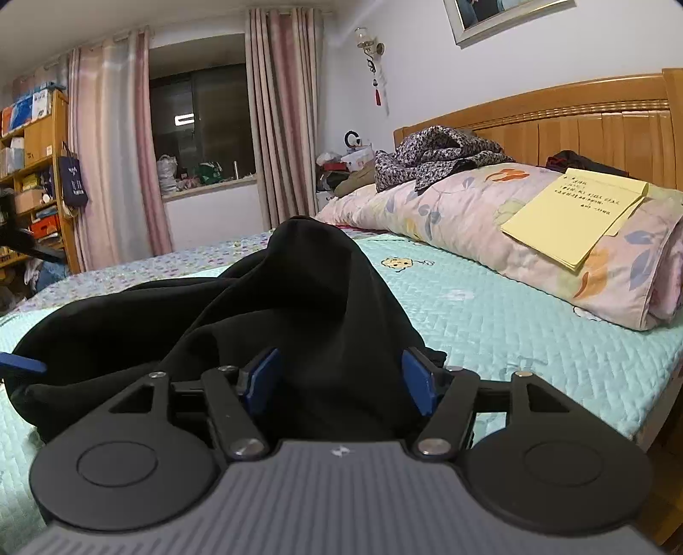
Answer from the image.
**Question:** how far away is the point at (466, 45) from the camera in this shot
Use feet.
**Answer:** 4.1 ft

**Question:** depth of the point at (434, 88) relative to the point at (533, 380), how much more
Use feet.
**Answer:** 4.9 ft

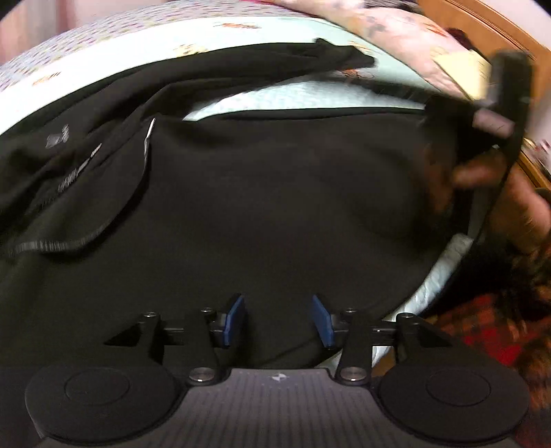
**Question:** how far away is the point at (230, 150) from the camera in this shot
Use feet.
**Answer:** 0.7 ft

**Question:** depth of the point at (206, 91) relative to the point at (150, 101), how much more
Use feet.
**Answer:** 0.2 ft

